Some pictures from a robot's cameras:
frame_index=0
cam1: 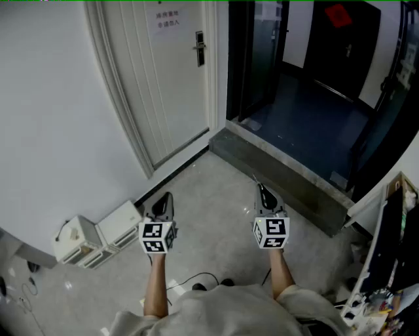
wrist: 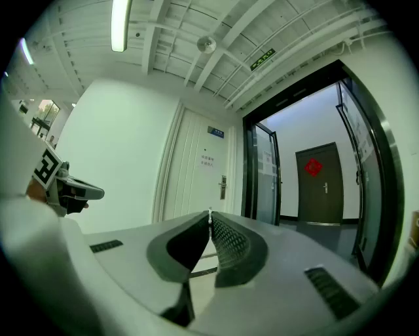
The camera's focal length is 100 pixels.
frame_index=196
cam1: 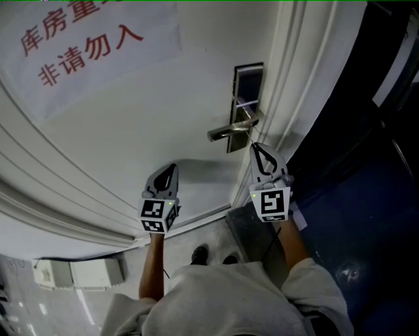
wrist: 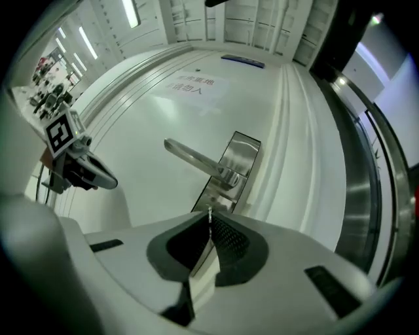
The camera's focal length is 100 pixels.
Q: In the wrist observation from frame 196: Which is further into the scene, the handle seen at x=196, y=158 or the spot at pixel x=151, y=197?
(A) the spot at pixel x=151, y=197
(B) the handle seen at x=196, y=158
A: (A) the spot at pixel x=151, y=197
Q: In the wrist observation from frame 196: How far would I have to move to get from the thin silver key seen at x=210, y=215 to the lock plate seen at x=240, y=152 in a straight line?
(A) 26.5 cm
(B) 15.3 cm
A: (B) 15.3 cm
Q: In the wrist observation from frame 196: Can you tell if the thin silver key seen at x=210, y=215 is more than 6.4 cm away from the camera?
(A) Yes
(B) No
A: (A) Yes
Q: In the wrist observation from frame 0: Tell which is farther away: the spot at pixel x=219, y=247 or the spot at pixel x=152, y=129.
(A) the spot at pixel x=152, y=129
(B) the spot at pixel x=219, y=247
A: (A) the spot at pixel x=152, y=129
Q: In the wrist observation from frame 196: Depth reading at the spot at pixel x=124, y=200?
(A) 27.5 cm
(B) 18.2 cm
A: (B) 18.2 cm
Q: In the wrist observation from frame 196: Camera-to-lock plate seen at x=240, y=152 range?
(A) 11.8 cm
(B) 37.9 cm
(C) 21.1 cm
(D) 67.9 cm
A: (C) 21.1 cm
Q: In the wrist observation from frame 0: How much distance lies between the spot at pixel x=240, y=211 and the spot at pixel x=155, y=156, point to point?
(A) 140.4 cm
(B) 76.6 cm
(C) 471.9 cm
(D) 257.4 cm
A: (A) 140.4 cm
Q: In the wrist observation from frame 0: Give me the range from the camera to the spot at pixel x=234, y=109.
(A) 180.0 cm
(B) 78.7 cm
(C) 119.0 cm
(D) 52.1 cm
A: (A) 180.0 cm
